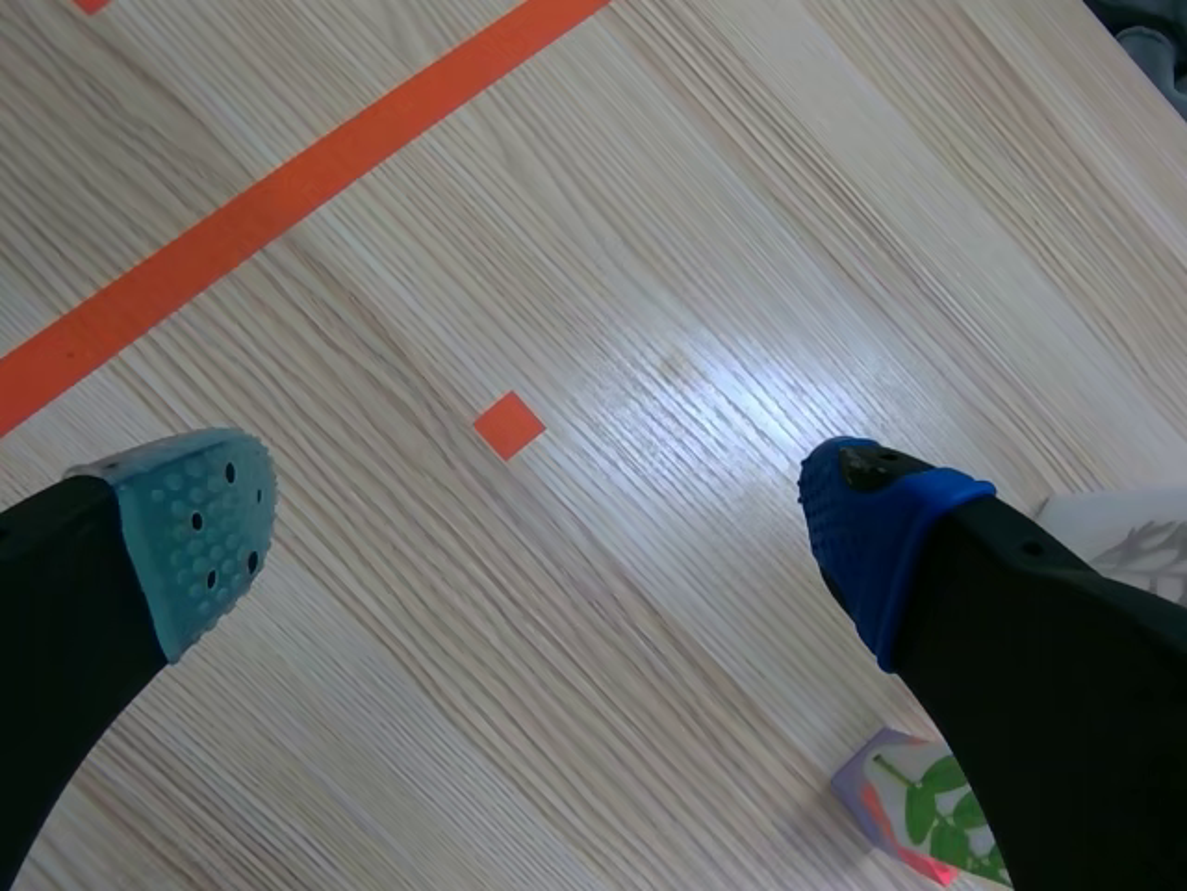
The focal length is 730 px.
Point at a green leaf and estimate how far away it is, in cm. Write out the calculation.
Position in the image: (920, 802)
Endpoints: (920, 787), (920, 843)
Size in the image = 843 - 787 = 56 px
True size: about 1.8 cm
Distance from the camera = focal length * true size / size in the image = 730 * 1.8 / 56 = 23.5 cm
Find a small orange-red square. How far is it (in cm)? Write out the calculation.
Position in the image: (509, 426)
Endpoints: (489, 442), (529, 408)
Size in the image = sqrt((529 - 489)^2 + (442 - 408)^2) = 52 px
True size: about 1.9 cm
Distance from the camera = focal length * true size / size in the image = 730 * 1.9 / 52 = 26.7 cm
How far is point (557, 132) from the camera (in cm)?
29.4
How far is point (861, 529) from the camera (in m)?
0.098
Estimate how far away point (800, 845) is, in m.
0.274
